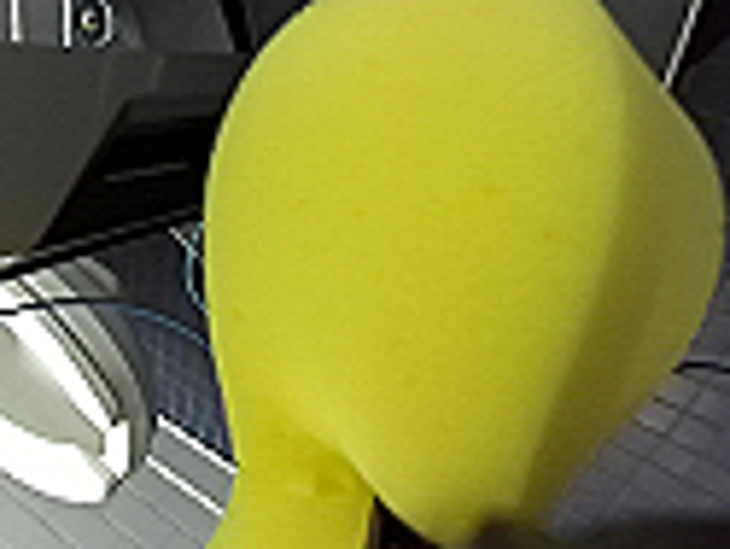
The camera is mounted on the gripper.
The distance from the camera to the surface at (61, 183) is 7.7 inches.
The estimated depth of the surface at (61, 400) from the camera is 31.8 inches.
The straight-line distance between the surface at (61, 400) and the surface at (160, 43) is 23.5 inches.
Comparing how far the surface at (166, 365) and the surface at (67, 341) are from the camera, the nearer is the surface at (67, 341).
